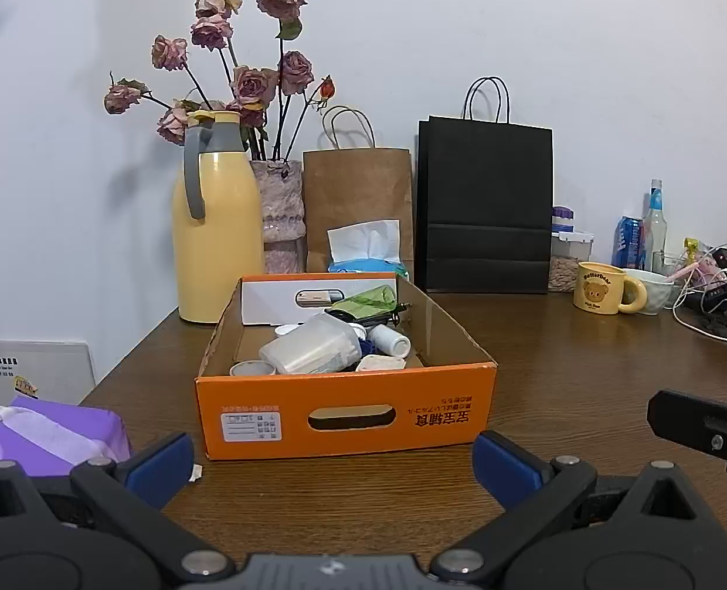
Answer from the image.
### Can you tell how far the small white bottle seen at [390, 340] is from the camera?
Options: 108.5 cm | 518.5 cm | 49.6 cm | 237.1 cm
49.6 cm

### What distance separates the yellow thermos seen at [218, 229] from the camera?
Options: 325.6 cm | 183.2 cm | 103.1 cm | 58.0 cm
58.0 cm

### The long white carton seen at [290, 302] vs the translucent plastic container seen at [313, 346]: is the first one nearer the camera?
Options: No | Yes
No

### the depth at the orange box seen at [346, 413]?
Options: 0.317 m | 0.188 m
0.317 m

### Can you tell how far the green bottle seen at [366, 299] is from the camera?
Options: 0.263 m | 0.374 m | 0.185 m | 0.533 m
0.533 m

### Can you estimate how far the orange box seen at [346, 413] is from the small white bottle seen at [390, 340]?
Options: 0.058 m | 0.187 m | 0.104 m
0.187 m

